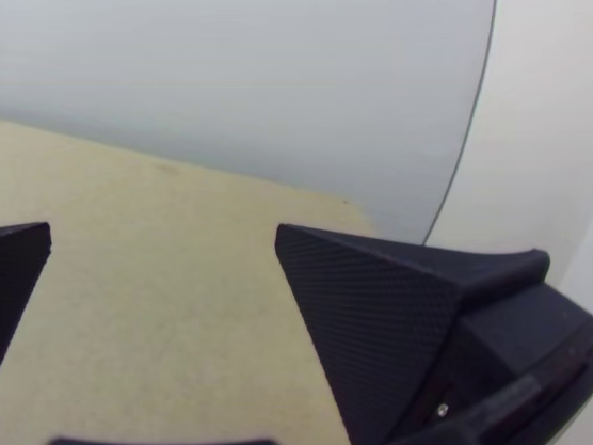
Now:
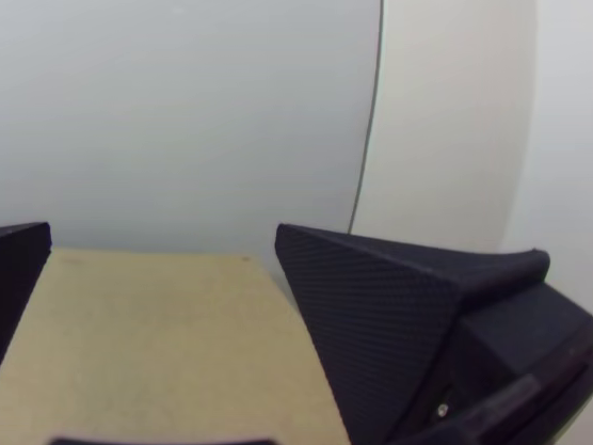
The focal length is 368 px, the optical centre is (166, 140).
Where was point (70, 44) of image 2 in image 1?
out of view
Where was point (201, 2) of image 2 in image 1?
out of view
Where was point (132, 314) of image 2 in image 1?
[227, 226]
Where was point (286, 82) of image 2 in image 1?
[405, 26]
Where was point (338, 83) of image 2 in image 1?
[454, 40]
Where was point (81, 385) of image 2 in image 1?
[161, 287]
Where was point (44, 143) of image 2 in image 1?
[155, 44]
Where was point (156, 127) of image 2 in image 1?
[274, 45]
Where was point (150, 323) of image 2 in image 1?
[246, 239]
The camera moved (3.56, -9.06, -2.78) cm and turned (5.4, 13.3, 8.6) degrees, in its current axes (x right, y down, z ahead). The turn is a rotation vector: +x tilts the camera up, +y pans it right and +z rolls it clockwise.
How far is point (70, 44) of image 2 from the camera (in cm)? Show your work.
In image 1: out of view, so can't triangulate
Depth ≈ 57.0 cm
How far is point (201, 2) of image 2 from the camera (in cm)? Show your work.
In image 1: out of view, so can't triangulate
Depth ≈ 59.1 cm
